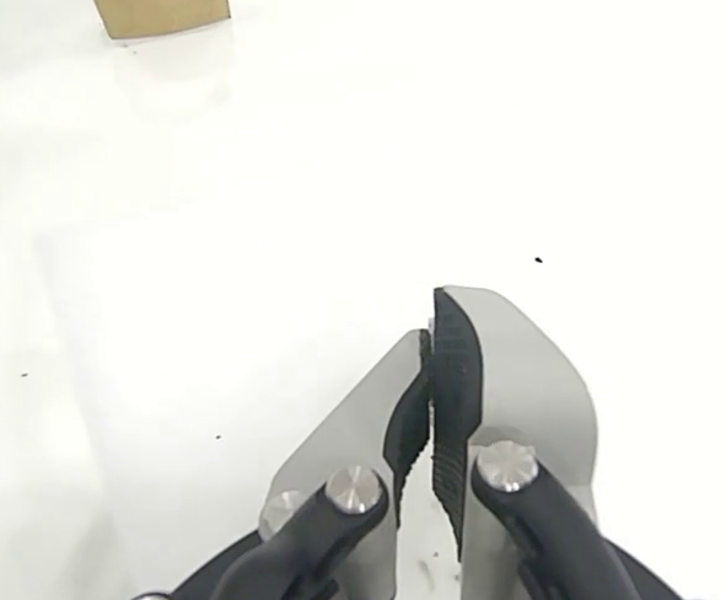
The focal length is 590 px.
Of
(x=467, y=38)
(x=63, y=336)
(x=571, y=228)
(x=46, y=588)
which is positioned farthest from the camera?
(x=467, y=38)

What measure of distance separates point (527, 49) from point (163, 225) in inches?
6.35

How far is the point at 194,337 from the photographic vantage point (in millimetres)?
194

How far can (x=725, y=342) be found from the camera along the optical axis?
20.7 centimetres

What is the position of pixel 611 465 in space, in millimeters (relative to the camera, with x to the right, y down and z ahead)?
(85, 54, 188)

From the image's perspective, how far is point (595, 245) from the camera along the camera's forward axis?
0.706ft

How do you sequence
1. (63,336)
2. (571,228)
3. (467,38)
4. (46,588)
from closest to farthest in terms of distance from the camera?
(46,588) → (63,336) → (571,228) → (467,38)

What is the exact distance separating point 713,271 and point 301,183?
0.159m

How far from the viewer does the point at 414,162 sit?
0.220 meters

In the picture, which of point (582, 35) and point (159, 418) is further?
point (582, 35)

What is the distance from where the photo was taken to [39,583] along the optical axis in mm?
169

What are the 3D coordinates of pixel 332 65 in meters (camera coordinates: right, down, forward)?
(-0.009, -0.092, 0.231)

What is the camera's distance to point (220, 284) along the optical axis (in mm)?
201

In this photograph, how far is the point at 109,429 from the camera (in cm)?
18.4

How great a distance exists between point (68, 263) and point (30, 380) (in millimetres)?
40

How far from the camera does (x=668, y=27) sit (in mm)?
253

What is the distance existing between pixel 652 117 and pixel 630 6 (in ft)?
0.188

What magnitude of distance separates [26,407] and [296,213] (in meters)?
0.107

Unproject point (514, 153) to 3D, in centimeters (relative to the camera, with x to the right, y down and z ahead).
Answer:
(6.1, -5.8, 22.5)

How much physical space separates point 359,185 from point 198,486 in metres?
0.116

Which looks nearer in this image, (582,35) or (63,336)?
(63,336)

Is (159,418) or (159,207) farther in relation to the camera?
(159,207)

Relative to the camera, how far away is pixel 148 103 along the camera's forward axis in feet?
0.724
